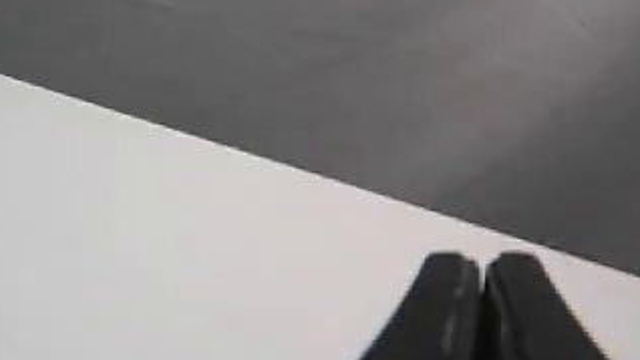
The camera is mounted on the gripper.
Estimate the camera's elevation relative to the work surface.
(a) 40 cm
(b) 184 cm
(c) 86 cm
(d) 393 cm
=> (a)
